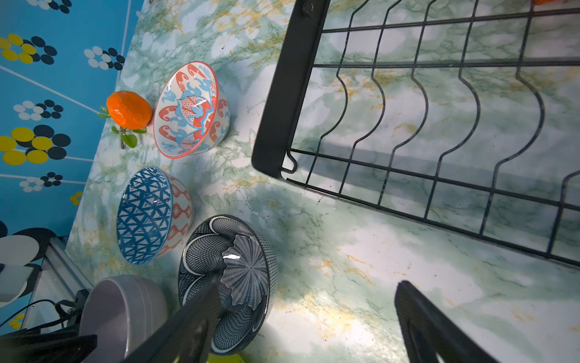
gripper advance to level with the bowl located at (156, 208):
7 inches
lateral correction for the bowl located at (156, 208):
Left
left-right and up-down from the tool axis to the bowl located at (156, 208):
Left by 9 inches, down by 3 inches
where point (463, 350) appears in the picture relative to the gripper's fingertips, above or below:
Below
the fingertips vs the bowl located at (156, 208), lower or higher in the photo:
Lower
